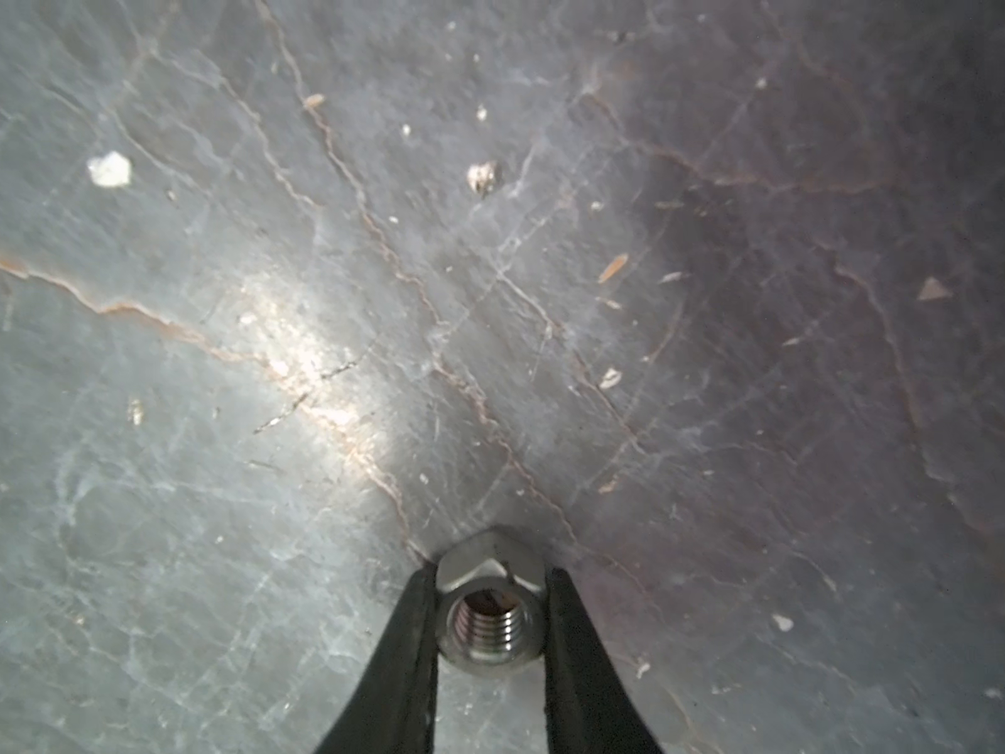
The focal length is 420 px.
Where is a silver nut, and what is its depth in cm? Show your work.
Pixel: (491, 585)
Edges: (439, 603), (544, 603)
Size in pixels = 544 - 439 = 105 px
Physical size ≈ 2.1 cm
Depth = focal length · physical size / size in pixels = 420 · 2.1 / 105 = 8.4 cm
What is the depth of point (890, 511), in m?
0.10
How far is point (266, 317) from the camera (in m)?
0.09
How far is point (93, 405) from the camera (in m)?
0.09
